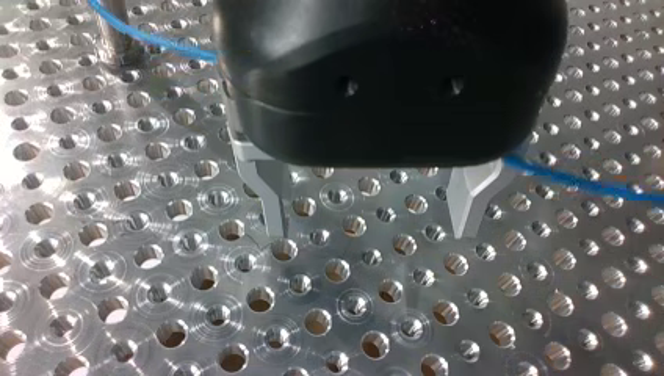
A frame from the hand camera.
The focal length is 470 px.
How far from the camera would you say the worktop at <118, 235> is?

16.2 cm

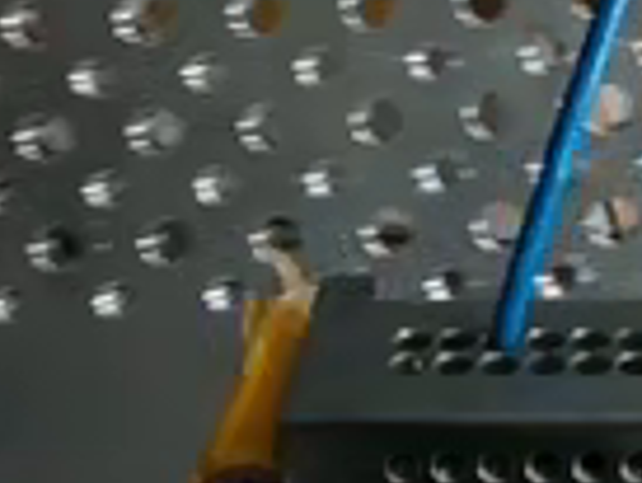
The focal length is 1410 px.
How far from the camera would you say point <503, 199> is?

24.7 cm

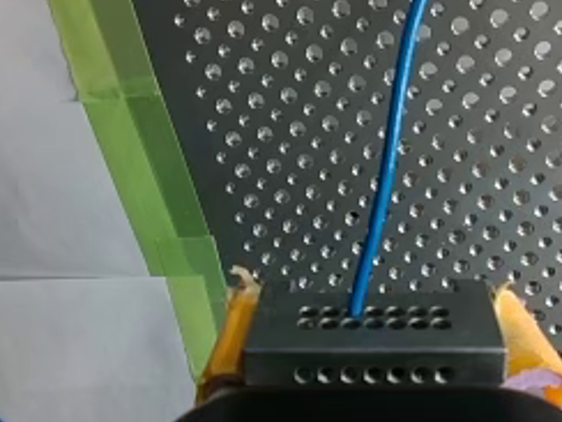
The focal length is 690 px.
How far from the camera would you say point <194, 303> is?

47.2 cm

